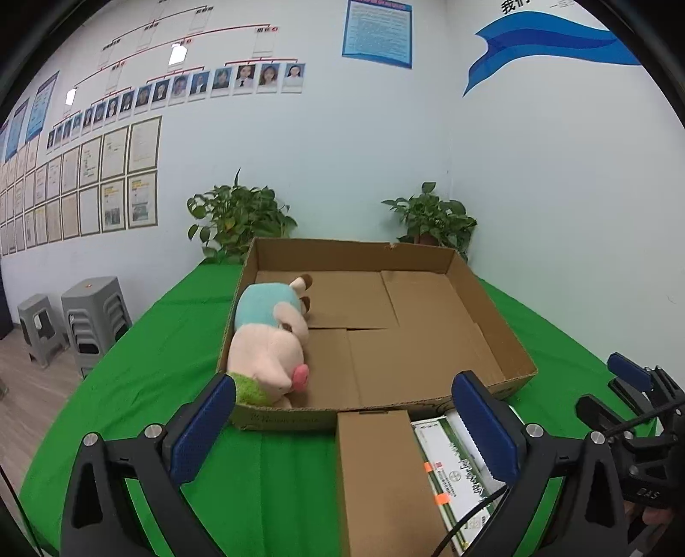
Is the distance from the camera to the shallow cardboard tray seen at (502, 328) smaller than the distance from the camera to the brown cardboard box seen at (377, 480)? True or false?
false
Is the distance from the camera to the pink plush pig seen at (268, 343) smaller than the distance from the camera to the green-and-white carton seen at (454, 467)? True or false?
false
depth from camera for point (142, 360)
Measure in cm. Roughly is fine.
39 centimetres
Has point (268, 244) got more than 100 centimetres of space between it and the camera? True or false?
false
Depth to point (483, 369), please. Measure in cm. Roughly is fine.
41 centimetres
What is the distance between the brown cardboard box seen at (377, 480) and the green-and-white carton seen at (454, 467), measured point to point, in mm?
94 millimetres
